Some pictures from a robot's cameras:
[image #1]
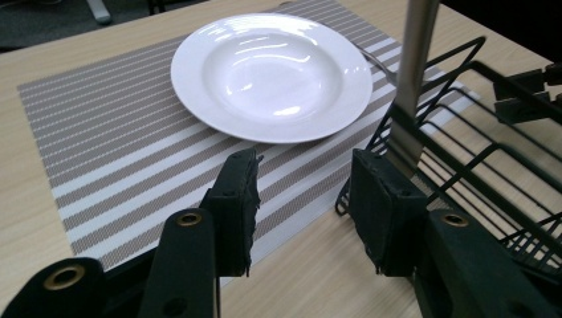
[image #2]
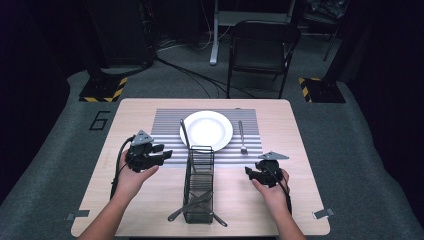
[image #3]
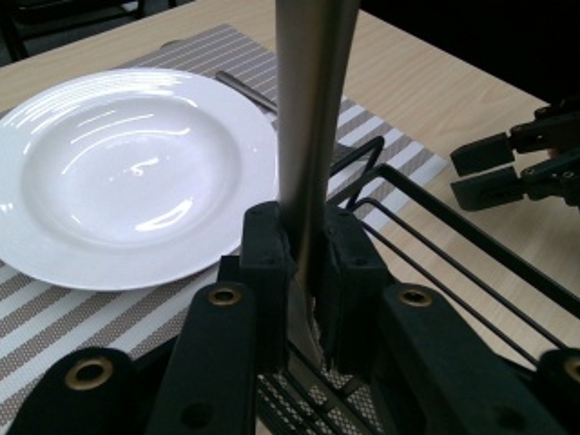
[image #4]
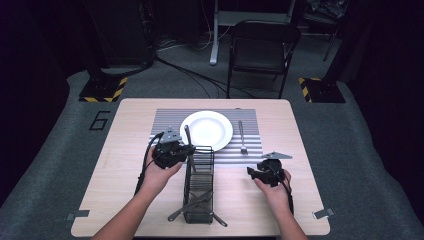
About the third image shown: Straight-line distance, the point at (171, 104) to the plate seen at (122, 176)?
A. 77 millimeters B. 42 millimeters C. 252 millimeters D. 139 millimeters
A.
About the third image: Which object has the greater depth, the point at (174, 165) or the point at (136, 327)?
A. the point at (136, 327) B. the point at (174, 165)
B.
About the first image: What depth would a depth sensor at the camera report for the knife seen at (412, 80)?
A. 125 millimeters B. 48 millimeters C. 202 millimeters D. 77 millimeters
A.
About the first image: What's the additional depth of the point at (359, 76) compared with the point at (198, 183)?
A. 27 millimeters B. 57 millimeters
B.
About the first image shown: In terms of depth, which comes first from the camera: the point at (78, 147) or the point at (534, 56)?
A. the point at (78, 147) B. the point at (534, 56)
A.
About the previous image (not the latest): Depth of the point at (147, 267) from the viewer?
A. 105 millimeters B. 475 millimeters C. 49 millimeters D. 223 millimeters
D.
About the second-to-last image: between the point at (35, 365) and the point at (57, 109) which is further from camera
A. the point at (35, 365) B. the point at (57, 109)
B.
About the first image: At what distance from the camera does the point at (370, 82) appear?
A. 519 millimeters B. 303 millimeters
B.
